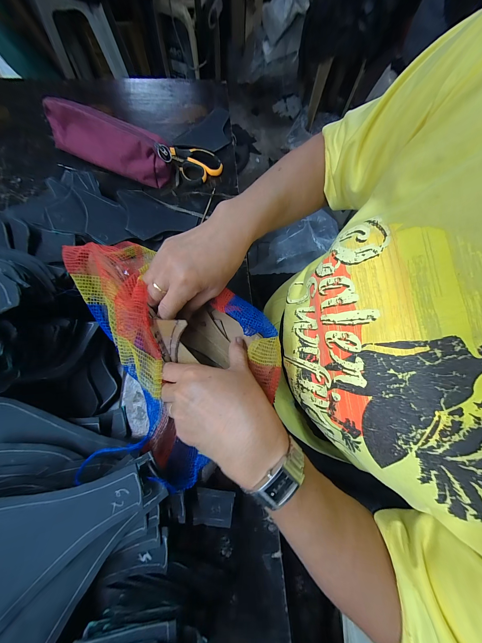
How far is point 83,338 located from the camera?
269mm

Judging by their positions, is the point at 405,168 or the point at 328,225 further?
the point at 328,225

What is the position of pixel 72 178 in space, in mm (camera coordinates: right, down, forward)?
(-267, -227, 350)

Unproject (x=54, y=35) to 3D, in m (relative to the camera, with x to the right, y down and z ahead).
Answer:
(-1.024, -1.573, 1.215)

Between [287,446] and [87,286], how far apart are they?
267 mm

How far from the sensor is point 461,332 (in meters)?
0.141

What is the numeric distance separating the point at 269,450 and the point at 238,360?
95mm

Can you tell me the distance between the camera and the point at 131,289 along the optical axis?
0.237m

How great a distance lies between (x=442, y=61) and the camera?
0.537 feet

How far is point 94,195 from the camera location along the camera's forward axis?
35.9 centimetres

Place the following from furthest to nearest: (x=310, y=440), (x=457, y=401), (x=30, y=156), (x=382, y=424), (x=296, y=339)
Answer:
(x=30, y=156), (x=310, y=440), (x=296, y=339), (x=382, y=424), (x=457, y=401)

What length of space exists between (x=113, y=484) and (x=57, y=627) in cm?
10.3

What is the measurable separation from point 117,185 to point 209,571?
58.0 centimetres

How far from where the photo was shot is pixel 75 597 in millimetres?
184

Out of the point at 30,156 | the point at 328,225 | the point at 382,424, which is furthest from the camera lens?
the point at 328,225

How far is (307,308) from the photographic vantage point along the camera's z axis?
0.280m

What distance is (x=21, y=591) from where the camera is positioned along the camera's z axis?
17.3 centimetres

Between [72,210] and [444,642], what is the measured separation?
0.575 metres

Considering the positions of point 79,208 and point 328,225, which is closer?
point 79,208

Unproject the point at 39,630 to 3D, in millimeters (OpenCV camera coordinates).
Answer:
(-157, 239, 171)

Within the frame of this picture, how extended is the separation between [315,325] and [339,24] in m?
1.421

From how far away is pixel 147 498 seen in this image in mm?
207

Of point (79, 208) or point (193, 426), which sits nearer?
point (193, 426)
